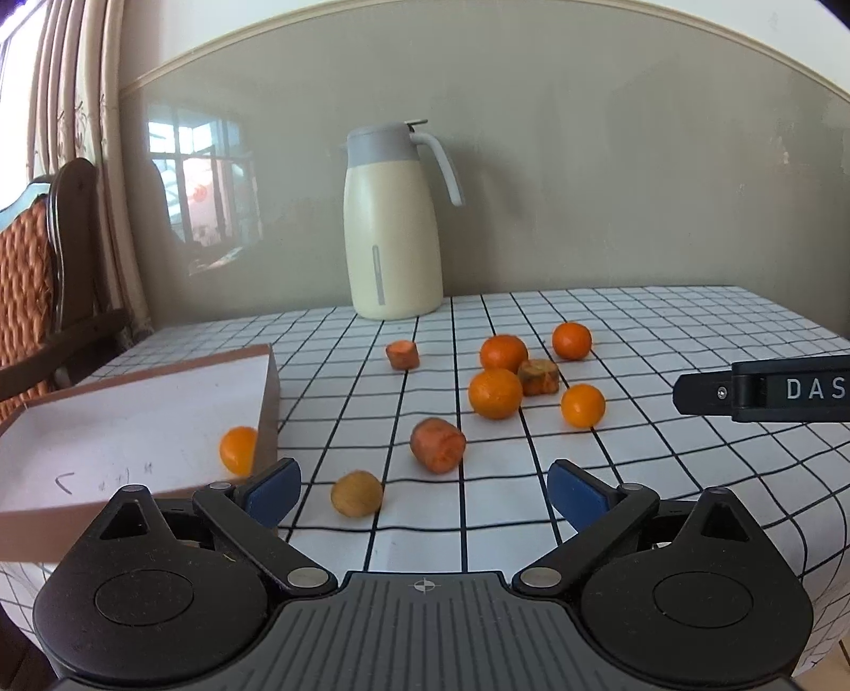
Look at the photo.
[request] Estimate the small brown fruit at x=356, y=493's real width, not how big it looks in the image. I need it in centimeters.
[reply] Roughly 2.8 centimeters
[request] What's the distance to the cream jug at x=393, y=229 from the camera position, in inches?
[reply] Roughly 19.3 inches
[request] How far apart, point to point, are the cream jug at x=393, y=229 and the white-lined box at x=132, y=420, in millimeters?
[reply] Roughly 384 millimeters
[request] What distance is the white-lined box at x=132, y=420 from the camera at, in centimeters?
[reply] Roughly 31.8 centimeters
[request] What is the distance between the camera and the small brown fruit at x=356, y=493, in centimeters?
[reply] Roughly 19.8 centimeters
